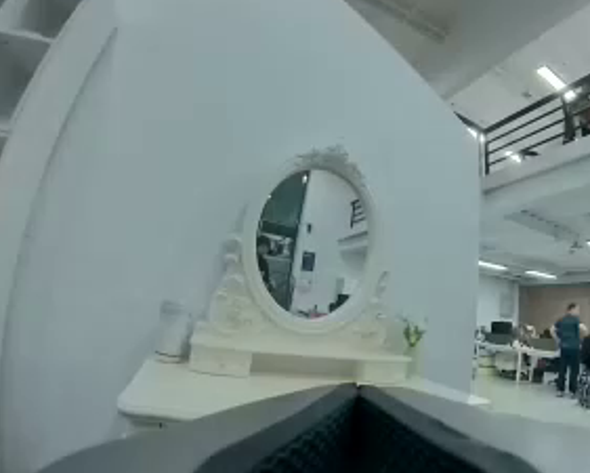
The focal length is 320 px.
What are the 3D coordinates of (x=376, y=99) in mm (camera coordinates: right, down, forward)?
(384, -673, 1424)

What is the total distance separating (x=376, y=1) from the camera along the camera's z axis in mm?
4150

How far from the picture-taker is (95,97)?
3.470 ft

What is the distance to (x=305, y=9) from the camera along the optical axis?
1392mm

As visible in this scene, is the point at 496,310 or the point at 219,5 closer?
the point at 219,5

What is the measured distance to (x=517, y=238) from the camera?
14.746 ft

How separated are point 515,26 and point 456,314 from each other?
14.466 ft

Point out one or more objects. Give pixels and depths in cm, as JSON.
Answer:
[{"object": "table", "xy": [204, 396], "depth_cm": 71.3}]

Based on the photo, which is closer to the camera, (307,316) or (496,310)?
(307,316)

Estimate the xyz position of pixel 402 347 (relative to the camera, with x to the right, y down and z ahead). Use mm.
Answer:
(416, 455, 1183)

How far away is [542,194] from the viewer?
3.02 meters

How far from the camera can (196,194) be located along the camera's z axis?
1.12 meters

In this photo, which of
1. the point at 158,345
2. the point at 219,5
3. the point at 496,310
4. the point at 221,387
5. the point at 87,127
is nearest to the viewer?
the point at 221,387

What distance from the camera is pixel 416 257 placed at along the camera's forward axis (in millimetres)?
1344

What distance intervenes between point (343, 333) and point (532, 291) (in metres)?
6.59

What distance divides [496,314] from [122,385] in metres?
6.54

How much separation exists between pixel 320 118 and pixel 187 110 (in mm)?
541

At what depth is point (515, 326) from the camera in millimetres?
5515
